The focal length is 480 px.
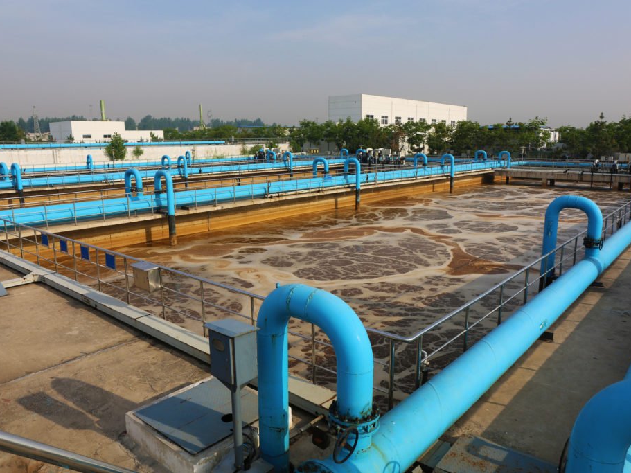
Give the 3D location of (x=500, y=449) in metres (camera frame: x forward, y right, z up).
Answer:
(5.27, 2.03, -2.34)

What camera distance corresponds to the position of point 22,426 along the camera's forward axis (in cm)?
524

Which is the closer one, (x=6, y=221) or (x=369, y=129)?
(x=6, y=221)

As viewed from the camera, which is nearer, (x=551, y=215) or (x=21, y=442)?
(x=21, y=442)

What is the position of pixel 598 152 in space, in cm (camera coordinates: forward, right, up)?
(5350, 3165, 937)

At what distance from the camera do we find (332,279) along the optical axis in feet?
54.7

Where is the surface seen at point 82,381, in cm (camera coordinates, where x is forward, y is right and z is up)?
(614, -292, -182)

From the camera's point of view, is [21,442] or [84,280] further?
[84,280]

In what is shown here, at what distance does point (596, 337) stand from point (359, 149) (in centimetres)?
4015

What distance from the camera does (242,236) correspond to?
2363 cm

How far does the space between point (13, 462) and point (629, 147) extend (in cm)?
6090

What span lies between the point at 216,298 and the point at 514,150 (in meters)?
54.4

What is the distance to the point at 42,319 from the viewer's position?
8.12m

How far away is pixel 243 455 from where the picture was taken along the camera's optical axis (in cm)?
441

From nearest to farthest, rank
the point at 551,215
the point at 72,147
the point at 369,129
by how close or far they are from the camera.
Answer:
the point at 551,215
the point at 72,147
the point at 369,129

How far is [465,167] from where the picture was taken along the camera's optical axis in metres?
43.5

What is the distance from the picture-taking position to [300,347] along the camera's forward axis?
36.3 feet

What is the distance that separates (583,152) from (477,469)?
194 feet

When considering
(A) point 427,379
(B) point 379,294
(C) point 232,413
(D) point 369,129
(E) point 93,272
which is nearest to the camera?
(C) point 232,413

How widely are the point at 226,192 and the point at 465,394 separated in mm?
20749

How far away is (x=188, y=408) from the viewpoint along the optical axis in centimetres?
513

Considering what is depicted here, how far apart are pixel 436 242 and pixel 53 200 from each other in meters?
19.9

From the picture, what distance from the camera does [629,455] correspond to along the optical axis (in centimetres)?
423
